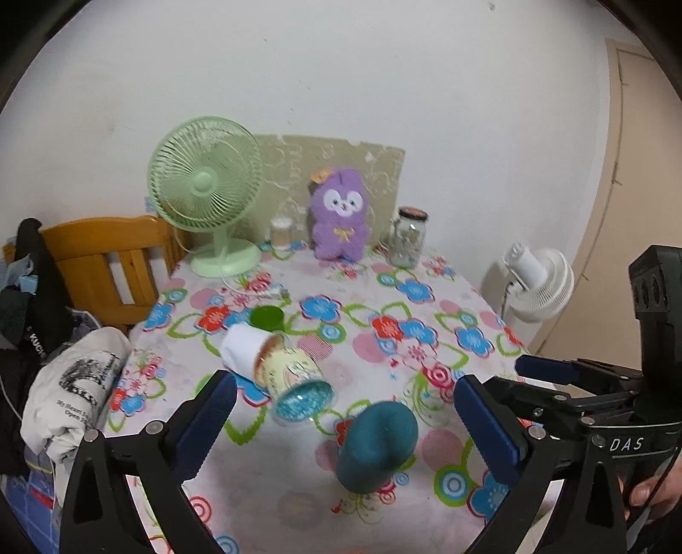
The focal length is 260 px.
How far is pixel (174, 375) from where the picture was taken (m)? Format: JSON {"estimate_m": 0.301}
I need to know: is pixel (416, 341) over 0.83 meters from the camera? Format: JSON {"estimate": false}
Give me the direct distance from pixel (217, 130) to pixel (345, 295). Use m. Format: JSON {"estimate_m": 0.387}
